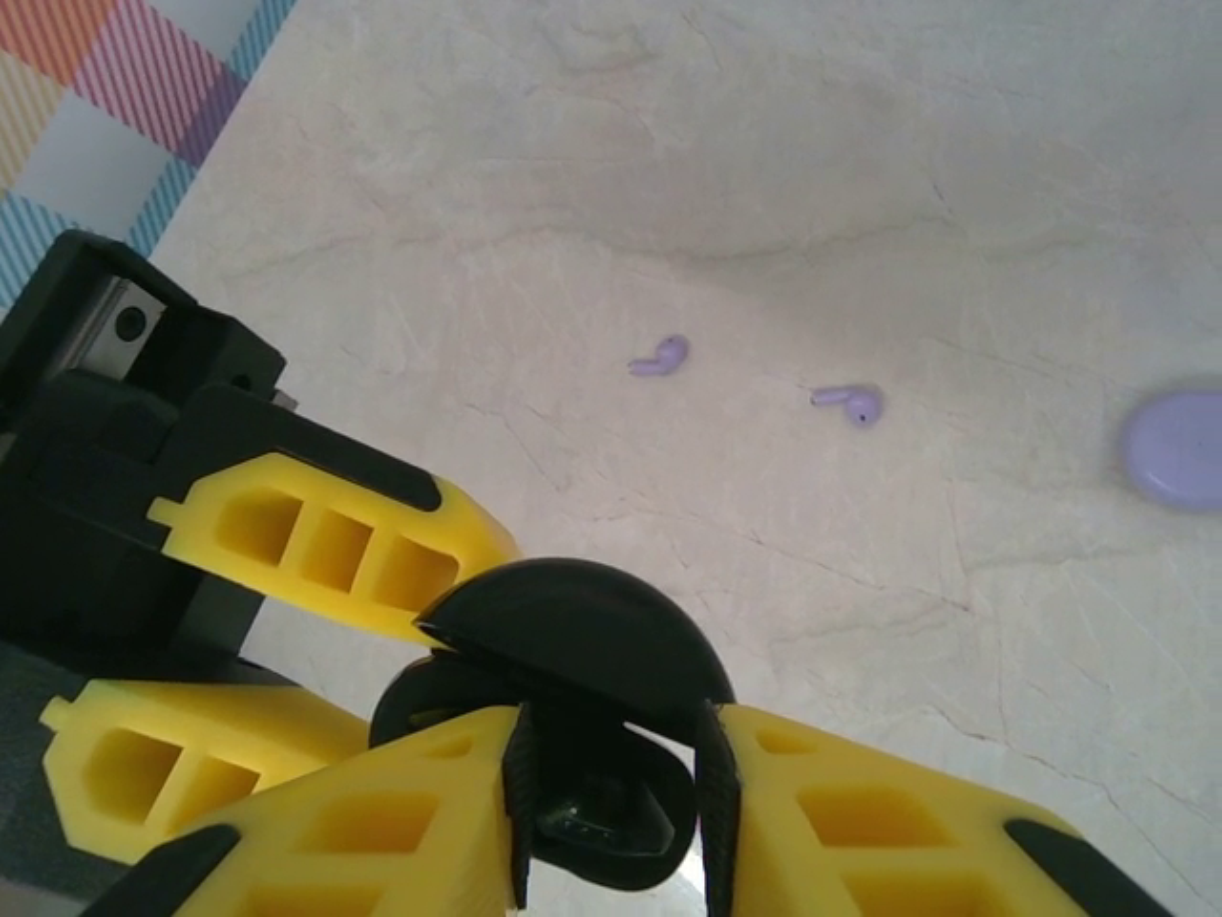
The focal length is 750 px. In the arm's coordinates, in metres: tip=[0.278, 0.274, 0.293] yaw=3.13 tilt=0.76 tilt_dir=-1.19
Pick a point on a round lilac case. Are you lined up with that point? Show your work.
Round lilac case: pixel (1173, 434)
Going straight down, the gripper lands at: (634, 736)
Gap right in the image ≈ 0.144 m
Gap up in the image ≈ 0.090 m
Image right, in the arm's axes = (cos(yaw), sin(yaw)) = (cos(3.13), sin(3.13)) = (-1.000, 0.012)
Image up, in the arm's axes = (-sin(yaw), cos(yaw)) = (-0.012, -1.000)
Move = gap right × image right + gap up × image up = 0.144 × (-1.000, 0.012) + 0.090 × (-0.012, -1.000) = (-0.145, -0.088) m
Target = tip + move = (0.278, 0.274) + (-0.145, -0.088) = (0.133, 0.186) m
Length of the move = √((-0.145)² + (-0.088)²) = 0.170 m
Lined up (within 0.02 m)? 0.170 ≥ 0.02, so no
